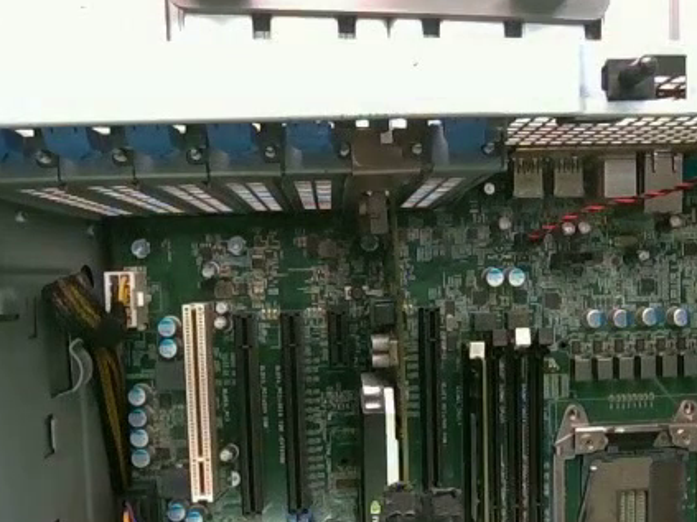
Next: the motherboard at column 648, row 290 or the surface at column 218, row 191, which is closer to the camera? the surface at column 218, row 191
